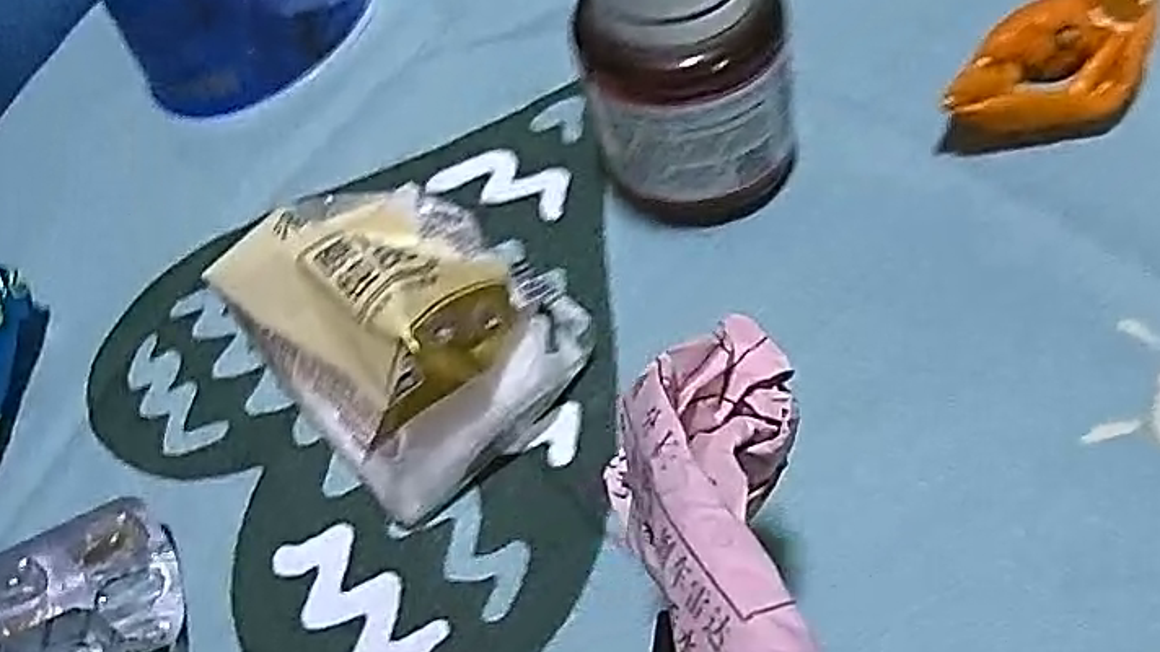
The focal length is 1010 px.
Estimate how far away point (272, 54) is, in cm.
24.5
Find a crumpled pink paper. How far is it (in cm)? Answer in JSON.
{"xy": [725, 491], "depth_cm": 11.1}
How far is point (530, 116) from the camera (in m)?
0.24
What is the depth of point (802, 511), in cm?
18.9
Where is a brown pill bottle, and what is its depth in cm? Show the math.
Pixel: (685, 67)
Edges: (580, 67), (787, 25)
Size in pixels = sqrt((787 - 580)^2 + (67 - 25)^2) = 211 px
True size ≈ 4.1 cm
Depth = focal length * true size / size in pixels = 1010 * 4.1 / 211 = 19.6 cm
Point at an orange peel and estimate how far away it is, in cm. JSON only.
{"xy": [1051, 67], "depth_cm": 22.1}
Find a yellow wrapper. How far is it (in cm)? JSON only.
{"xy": [399, 328], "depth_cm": 17.9}
